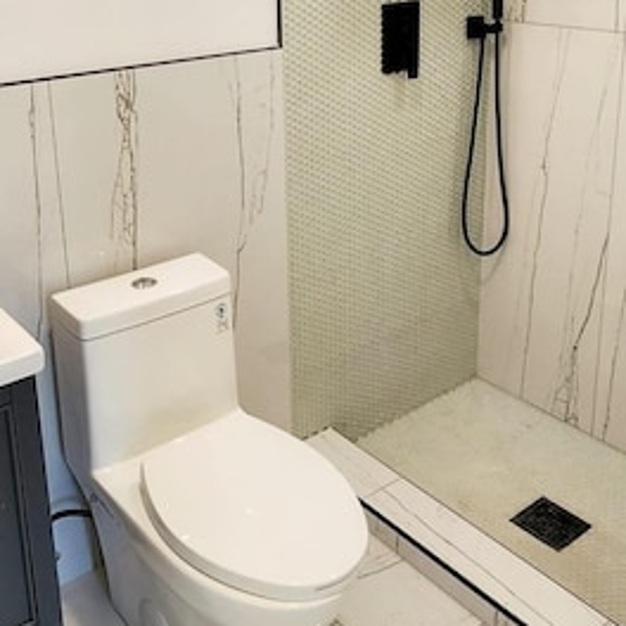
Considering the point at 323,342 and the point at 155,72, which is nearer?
the point at 155,72

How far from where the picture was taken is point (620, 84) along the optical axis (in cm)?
233

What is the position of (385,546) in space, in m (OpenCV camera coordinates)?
(0.18, 0.59, 2.45)

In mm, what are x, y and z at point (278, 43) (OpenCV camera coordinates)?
(-87, -694, 2122)

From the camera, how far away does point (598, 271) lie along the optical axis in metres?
2.59

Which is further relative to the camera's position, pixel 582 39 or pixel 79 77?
pixel 582 39

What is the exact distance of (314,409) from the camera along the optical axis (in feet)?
8.70

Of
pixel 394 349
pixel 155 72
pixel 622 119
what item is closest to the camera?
pixel 155 72

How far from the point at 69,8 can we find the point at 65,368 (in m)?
0.80

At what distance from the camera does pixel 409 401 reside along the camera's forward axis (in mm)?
2896

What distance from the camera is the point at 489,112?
266cm

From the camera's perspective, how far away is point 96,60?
1.85 metres

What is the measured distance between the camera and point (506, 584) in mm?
2244

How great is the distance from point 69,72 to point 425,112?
3.70 ft

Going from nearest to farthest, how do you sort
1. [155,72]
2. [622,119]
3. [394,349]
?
[155,72], [622,119], [394,349]

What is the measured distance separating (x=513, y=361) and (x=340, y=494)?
1.27 m

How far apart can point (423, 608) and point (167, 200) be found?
3.81 ft

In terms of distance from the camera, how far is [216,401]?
2.10 meters

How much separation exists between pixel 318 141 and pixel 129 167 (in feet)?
1.87

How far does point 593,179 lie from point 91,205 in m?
1.44

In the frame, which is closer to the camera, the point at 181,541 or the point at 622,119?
the point at 181,541

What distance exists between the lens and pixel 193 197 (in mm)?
2130

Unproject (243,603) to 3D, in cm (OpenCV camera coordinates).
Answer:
(-13, 50, 168)
